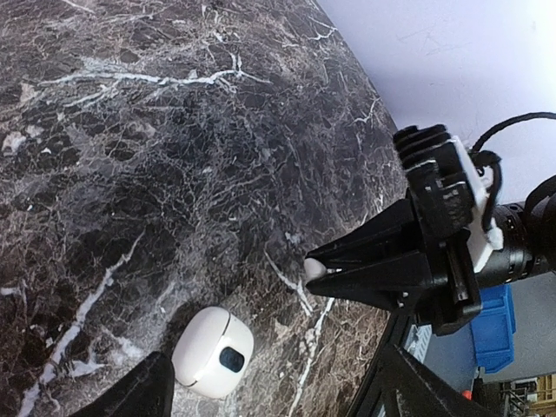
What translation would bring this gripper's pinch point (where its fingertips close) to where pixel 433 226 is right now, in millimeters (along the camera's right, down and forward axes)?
(70, -47, 26)

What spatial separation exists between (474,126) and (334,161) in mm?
445

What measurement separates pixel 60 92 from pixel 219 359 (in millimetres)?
192

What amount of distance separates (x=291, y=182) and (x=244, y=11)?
0.772ft

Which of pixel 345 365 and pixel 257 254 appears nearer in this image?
pixel 257 254

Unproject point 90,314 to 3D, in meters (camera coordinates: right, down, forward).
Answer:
(-0.096, 0.056, 0.133)

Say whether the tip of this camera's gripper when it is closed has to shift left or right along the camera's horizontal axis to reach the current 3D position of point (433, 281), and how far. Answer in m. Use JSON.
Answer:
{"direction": "right", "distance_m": 0.089}

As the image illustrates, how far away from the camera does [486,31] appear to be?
0.43 metres

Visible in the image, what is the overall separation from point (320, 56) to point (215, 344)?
42.7cm

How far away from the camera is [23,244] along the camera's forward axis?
0.384 ft

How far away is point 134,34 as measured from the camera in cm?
19.9

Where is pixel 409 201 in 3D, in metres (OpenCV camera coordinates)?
(0.089, -0.005, 0.178)

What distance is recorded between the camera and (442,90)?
21.54 inches

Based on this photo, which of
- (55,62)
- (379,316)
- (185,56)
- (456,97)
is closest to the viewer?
(55,62)

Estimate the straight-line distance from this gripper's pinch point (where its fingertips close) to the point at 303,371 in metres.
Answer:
0.15

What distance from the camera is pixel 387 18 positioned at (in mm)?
534

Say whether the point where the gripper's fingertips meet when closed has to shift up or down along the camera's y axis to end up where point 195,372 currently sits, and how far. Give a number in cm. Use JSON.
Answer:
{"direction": "down", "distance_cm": 3.4}

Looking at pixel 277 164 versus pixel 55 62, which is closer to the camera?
pixel 55 62

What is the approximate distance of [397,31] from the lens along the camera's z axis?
0.54m

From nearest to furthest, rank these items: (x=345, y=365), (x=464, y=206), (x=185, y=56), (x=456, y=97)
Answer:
(x=464, y=206) < (x=185, y=56) < (x=345, y=365) < (x=456, y=97)

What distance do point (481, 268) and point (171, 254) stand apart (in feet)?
0.61

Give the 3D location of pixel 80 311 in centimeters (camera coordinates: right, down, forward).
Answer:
(-10.1, 5.4, 12.9)

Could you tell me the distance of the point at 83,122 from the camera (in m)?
0.16

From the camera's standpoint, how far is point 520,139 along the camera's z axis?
19.06 inches

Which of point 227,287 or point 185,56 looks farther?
point 185,56

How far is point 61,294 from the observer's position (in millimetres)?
125
